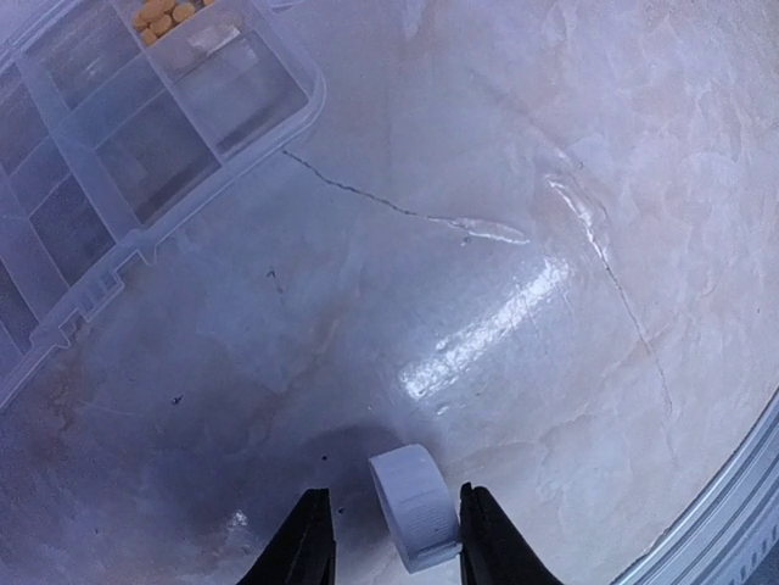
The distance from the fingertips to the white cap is 1 cm.
